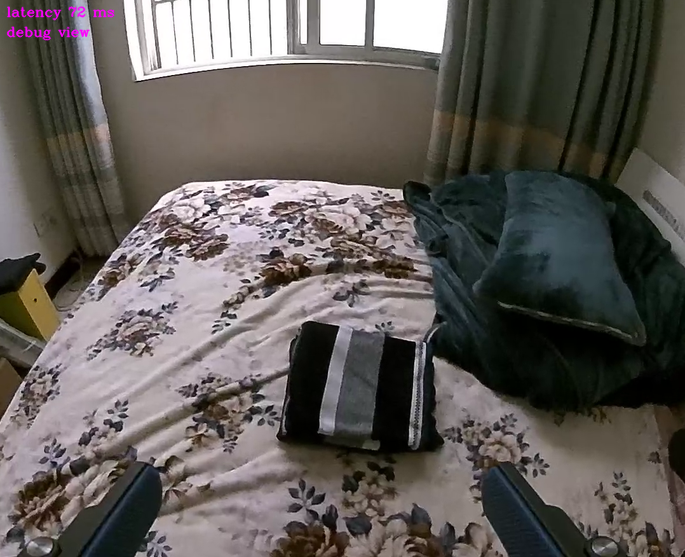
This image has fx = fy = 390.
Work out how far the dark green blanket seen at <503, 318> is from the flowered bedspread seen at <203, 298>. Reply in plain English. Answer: The direct distance between the dark green blanket seen at <503, 318> and the flowered bedspread seen at <203, 298> works out to 75.8cm.
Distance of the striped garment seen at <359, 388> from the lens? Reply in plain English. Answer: Looking through the camera, the striped garment seen at <359, 388> is about 76.7cm away.
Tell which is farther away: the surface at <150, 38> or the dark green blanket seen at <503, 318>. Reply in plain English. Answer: Given the surface at <150, 38> and the dark green blanket seen at <503, 318>, the farther one from the lens is the surface at <150, 38>.
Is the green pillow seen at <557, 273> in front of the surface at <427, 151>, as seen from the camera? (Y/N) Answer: Y
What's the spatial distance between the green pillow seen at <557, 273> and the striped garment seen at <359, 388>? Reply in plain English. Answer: The green pillow seen at <557, 273> and the striped garment seen at <359, 388> sit about 52.2cm from each other.
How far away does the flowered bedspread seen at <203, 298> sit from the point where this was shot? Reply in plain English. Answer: Looking through the camera, the flowered bedspread seen at <203, 298> is about 99.9cm away.
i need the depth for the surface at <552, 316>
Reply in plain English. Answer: The distance from the camera to the surface at <552, 316> is 75.8cm.
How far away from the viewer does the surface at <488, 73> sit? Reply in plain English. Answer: The camera's distance to the surface at <488, 73> comes out to 135.4cm.
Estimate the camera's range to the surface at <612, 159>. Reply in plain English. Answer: Seen from the camera, the surface at <612, 159> lies at a depth of 141.5cm.
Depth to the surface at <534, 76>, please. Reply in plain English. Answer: The range from the camera to the surface at <534, 76> is 131.6cm.
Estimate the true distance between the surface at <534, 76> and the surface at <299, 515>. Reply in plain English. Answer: The surface at <534, 76> and the surface at <299, 515> are 169.7cm apart.
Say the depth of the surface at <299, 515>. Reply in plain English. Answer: The camera sees the surface at <299, 515> at a depth of 55.5cm.
